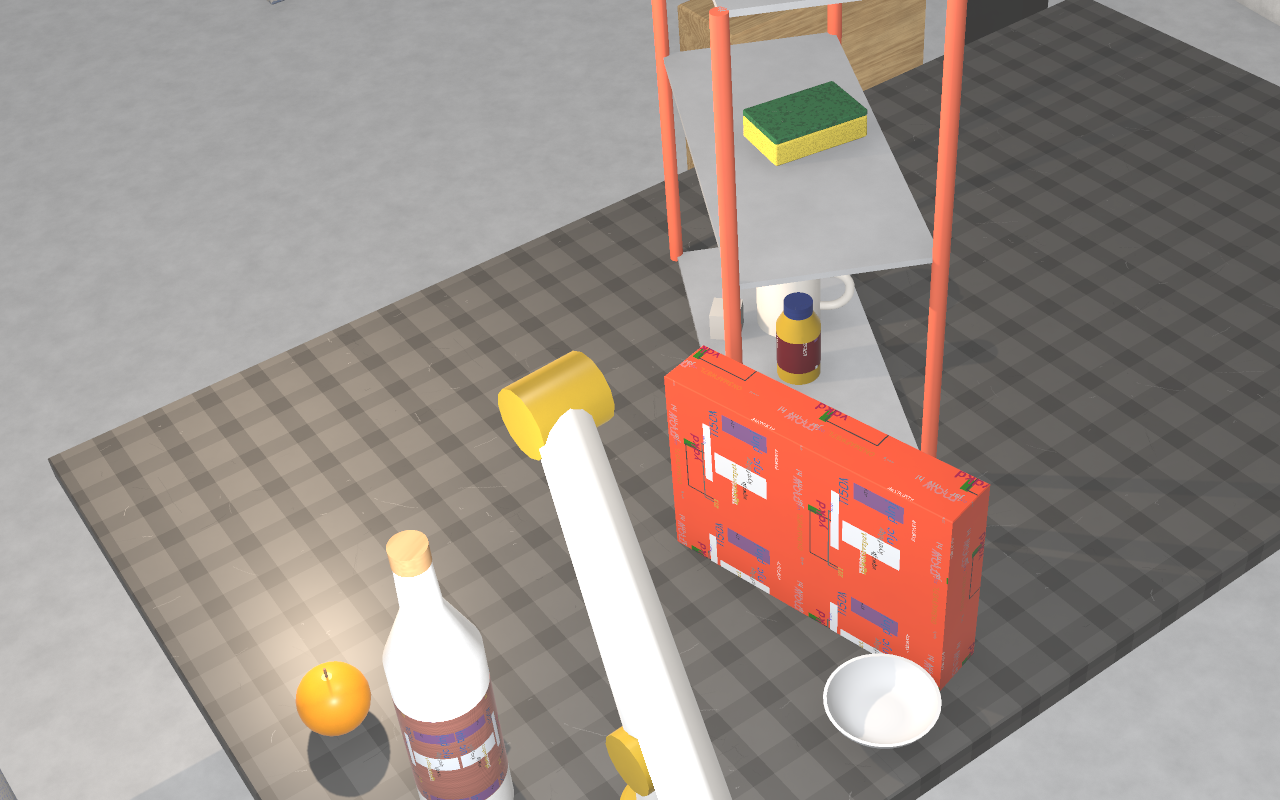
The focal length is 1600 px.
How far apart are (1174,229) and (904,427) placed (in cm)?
47.1

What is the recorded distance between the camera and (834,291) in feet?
5.864

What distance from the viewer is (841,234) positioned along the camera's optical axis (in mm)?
1426

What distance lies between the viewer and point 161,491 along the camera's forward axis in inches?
64.12

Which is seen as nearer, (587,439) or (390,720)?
(587,439)

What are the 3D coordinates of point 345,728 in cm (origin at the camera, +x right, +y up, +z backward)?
(-24.9, -27.8, -135.4)

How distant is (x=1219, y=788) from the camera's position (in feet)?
7.670

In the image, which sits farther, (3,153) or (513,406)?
(3,153)

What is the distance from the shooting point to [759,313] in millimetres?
1737

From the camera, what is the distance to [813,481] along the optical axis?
1324mm

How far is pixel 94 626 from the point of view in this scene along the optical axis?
2739 mm

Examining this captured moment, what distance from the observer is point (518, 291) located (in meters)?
1.840

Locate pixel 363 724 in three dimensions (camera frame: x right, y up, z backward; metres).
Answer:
(-0.239, -0.281, -1.386)

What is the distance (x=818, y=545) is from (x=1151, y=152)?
86.9 cm

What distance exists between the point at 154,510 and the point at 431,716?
1.800ft

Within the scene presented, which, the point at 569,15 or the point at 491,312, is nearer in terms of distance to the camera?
the point at 491,312

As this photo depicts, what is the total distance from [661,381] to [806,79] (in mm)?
347
